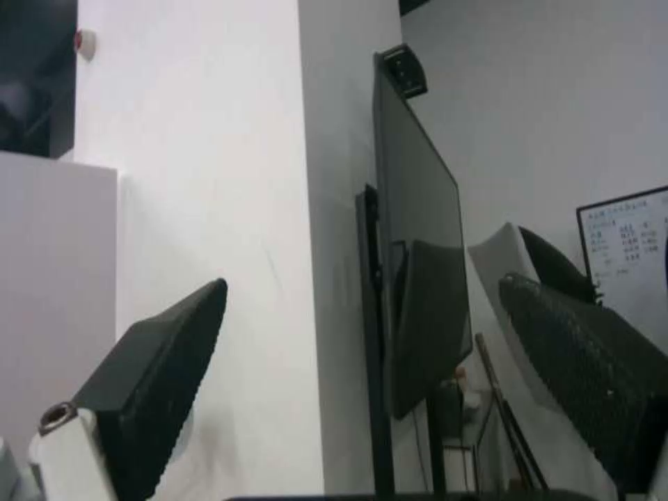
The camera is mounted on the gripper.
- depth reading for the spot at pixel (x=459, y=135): 2.99 meters
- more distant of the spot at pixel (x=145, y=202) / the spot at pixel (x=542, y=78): the spot at pixel (x=542, y=78)
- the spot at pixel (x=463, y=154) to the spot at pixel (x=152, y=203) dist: 2.56 meters
